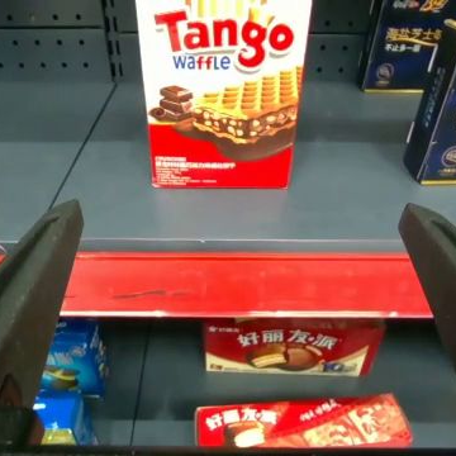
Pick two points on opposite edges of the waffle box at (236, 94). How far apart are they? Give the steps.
Actual span ≈ 9.5 cm
Edge pixels: (145, 94), (300, 94)
Span in the image = 300 - 145 = 155 px
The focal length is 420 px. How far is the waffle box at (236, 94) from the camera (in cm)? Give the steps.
Distance = focal length * actual span / span in the image = 420 * 9.5 / 155 = 25.7 cm
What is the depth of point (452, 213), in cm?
26.8
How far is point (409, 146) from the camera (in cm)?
30.7
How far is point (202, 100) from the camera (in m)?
0.255
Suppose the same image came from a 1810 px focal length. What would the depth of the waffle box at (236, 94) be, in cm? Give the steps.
Distance = focal length * actual span / span in the image = 1810 * 9.5 / 155 = 110.9 cm
